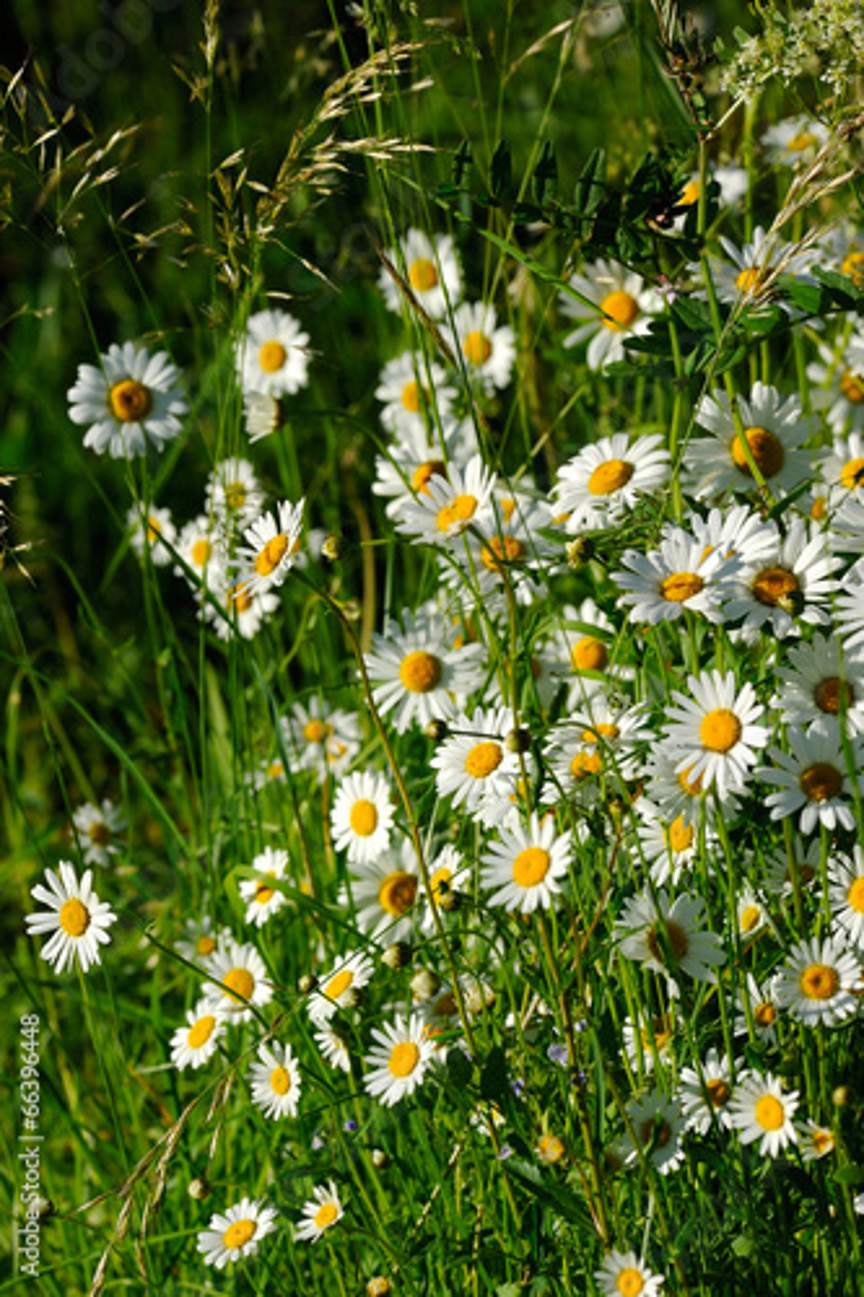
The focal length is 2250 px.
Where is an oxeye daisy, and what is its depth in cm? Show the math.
Position in the image: (717, 730)
Endpoints: (712, 673), (722, 797)
Apparent span = √((722 − 712)² + (797 − 673)²) = 124 px
True span ≈ 4.7 cm
Depth = focal length × true span / apparent span = 2250 × 4.7 / 124 = 85.3 cm
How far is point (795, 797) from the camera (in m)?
0.86
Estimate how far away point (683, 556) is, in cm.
85.5
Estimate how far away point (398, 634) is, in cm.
101.6
